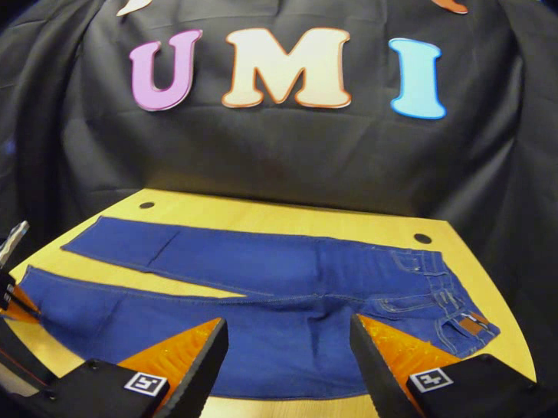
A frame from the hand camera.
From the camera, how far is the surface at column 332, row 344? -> ~29.8 centimeters
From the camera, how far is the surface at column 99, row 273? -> ~39.8 centimeters
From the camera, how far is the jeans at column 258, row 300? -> ~37.9 centimeters
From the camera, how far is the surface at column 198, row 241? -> ~53.5 centimeters
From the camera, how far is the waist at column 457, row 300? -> ~32.5 centimeters
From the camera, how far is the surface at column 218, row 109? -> ~61.0 centimeters
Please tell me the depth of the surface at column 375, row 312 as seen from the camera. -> ~34.2 centimeters
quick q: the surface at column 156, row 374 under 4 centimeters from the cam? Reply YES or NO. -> NO
